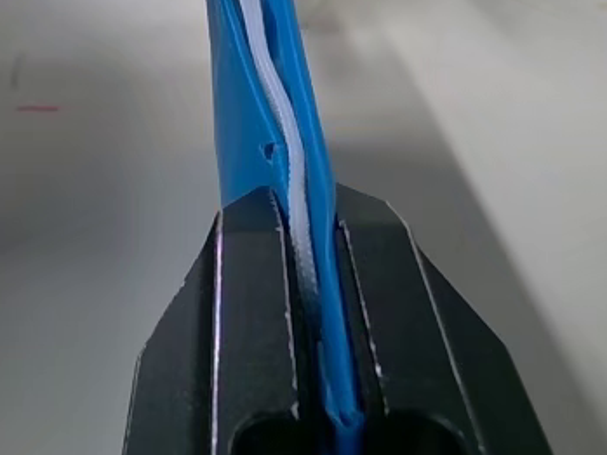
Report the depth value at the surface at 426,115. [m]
Approx. 0.236 metres

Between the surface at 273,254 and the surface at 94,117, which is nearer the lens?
The surface at 273,254

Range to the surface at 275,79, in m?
Approx. 0.104 metres

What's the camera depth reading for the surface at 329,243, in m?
Approx. 0.074 metres

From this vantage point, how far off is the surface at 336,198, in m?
Approx. 0.082 metres

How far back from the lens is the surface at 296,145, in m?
Approx. 0.087 metres

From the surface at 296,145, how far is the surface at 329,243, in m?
Approx. 0.018 metres

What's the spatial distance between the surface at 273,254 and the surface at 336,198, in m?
Approx. 0.014 metres

